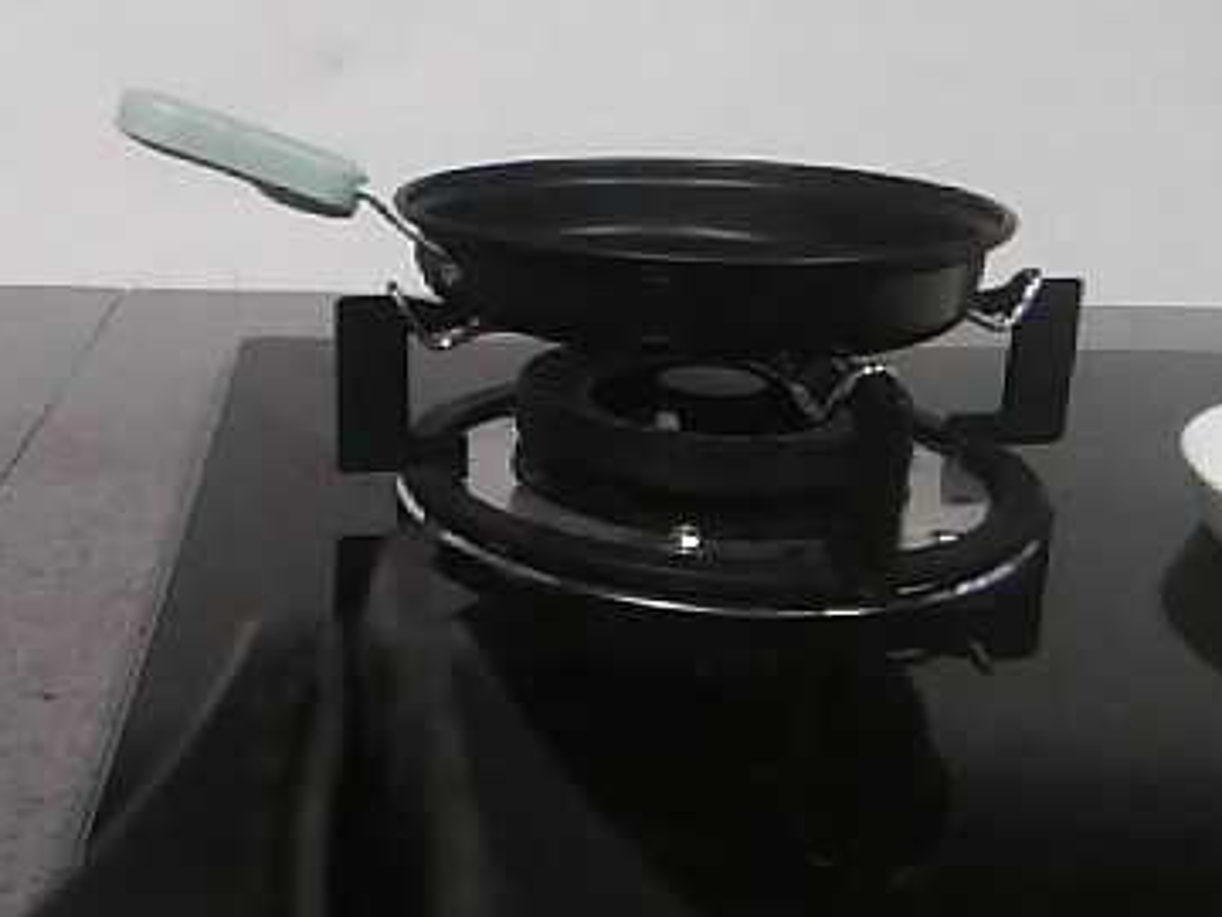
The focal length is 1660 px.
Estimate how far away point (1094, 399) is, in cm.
59.1
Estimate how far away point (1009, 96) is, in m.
0.723
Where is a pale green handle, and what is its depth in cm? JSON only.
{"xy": [242, 151], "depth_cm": 39.1}
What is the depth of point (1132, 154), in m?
0.731
